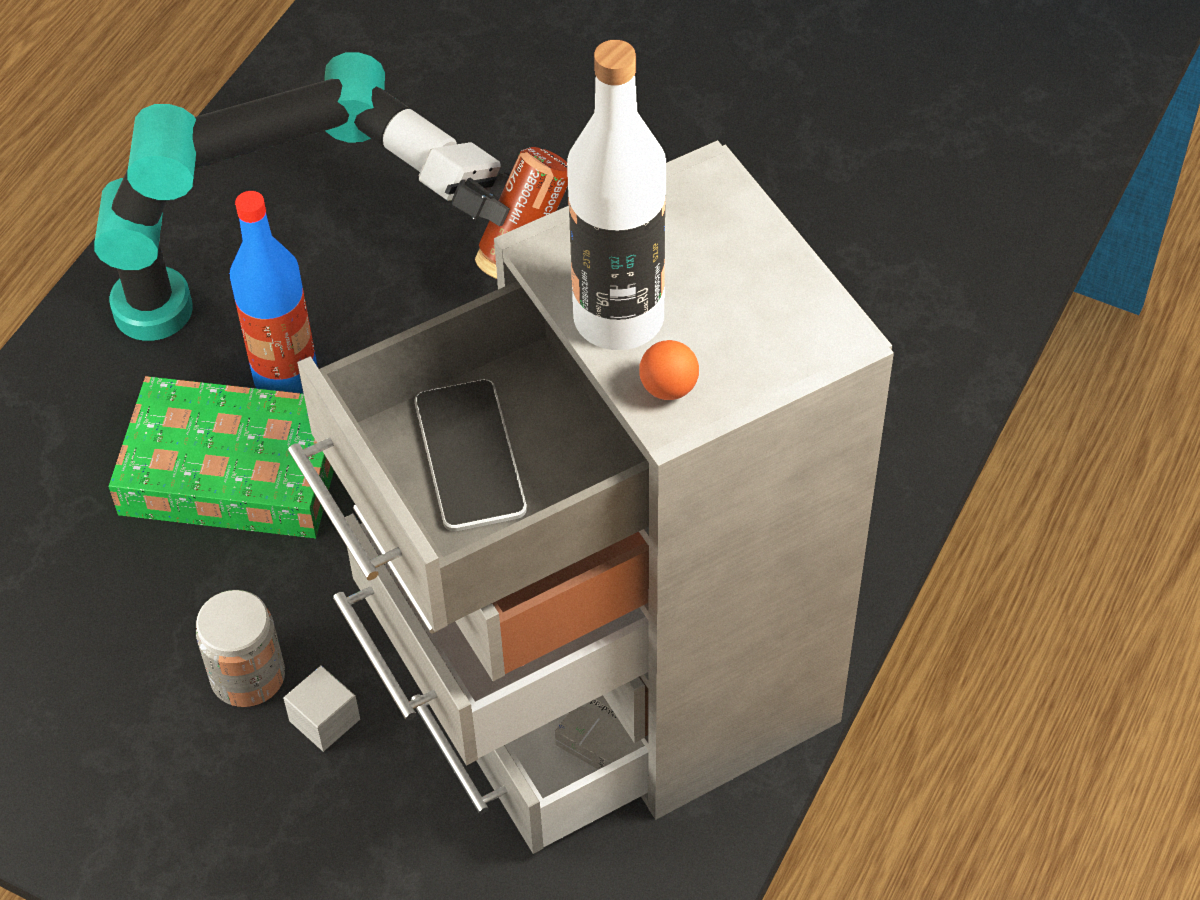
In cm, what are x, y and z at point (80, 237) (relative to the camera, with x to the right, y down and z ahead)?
(-83.2, -34.0, 366.6)

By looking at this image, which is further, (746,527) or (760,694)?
(760,694)

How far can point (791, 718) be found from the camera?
91.45 inches

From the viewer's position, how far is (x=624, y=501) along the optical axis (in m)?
1.887

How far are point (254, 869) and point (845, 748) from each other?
41.40 inches

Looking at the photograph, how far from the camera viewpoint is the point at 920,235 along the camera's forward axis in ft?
9.132

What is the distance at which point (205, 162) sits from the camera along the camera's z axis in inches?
99.53

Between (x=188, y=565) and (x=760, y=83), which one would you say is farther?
(x=760, y=83)

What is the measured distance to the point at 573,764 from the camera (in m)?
2.351

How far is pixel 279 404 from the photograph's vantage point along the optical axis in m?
2.576

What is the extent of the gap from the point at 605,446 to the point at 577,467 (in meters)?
0.033

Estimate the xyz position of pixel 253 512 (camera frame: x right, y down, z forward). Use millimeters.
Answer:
(-380, 69, 2514)

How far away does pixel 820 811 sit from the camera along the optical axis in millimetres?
3053

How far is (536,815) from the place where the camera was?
2.233 m

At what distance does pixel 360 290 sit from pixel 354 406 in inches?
30.78

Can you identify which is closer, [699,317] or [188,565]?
[699,317]

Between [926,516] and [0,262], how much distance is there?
1751 mm

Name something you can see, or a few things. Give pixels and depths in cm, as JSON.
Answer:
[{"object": "bottle", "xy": [269, 301], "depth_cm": 250.7}, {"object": "phone", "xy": [470, 455], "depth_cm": 197.1}]
